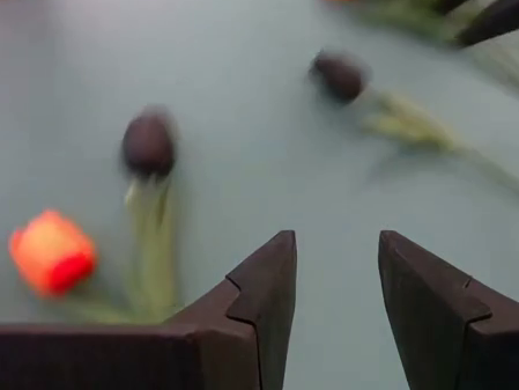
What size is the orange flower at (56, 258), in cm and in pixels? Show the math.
Actual span ≈ 4.6 cm
Edges: (30, 222), (76, 285)
Apparent span = sqrt((76 - 30)^2 + (285 - 222)^2) = 78 px
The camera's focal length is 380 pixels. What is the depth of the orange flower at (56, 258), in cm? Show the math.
Depth = focal length * actual span / apparent span = 380 * 4.6 / 78 = 22.4 cm
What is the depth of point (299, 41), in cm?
32.1
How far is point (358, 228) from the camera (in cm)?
29.6
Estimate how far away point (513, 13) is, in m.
0.229
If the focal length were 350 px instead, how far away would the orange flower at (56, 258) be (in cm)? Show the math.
Depth = focal length * actual span / apparent span = 350 * 4.6 / 78 = 20.6 cm
